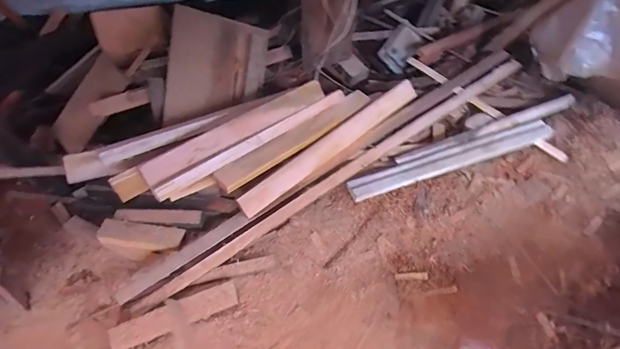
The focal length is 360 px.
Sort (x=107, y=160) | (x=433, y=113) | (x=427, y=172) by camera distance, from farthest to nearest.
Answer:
(x=433, y=113) → (x=427, y=172) → (x=107, y=160)

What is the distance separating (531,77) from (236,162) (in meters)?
1.694

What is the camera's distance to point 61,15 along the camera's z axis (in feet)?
5.239

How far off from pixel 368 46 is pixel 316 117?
0.674 meters

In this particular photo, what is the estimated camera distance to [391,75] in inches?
81.00

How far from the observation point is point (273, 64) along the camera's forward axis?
1.845 metres

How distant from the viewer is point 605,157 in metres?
1.719

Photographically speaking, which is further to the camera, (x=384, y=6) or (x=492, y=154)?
(x=384, y=6)

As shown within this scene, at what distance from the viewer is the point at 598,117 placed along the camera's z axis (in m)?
1.812

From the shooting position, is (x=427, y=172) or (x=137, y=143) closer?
(x=137, y=143)

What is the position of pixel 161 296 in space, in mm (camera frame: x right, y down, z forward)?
(-548, 449, 1340)

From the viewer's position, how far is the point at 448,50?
80.64 inches

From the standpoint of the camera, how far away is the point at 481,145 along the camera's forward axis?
5.654ft

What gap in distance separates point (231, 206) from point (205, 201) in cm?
10.4

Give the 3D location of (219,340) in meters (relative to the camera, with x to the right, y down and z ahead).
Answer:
(-0.318, 0.584, 1.278)

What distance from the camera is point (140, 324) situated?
128.2 centimetres

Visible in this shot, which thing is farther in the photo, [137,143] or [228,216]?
[228,216]

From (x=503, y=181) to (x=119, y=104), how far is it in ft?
5.582

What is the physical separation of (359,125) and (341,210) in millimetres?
415

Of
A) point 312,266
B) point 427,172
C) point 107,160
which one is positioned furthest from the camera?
point 427,172

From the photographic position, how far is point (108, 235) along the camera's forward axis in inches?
56.77

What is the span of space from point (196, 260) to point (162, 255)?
0.152 metres

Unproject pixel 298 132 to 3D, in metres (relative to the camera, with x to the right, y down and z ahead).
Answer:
(-0.048, -0.183, 1.564)
